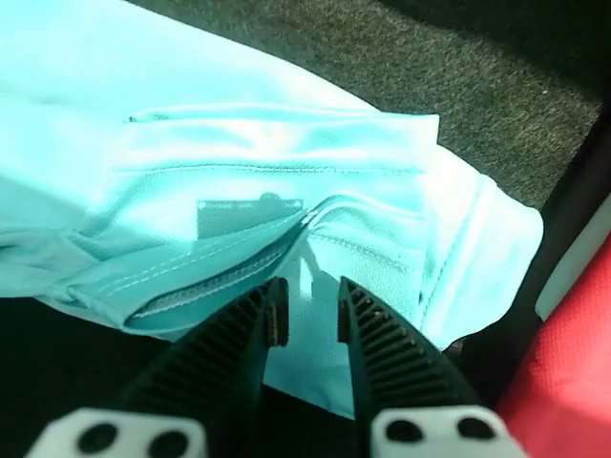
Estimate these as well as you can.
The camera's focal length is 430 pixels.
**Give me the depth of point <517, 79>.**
The depth of point <517, 79> is 15.5 centimetres.

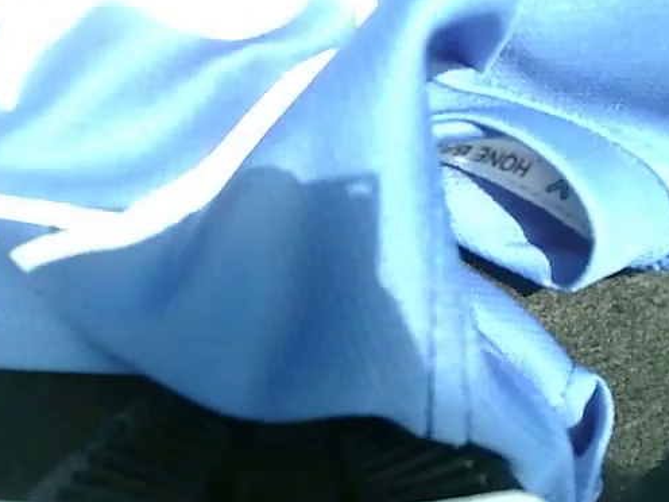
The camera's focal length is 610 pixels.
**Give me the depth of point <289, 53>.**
The depth of point <289, 53> is 10.9 centimetres.

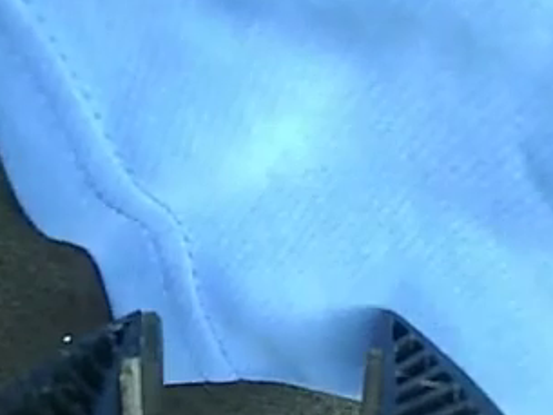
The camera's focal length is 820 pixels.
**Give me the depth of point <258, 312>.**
The depth of point <258, 312> is 13.5 centimetres.

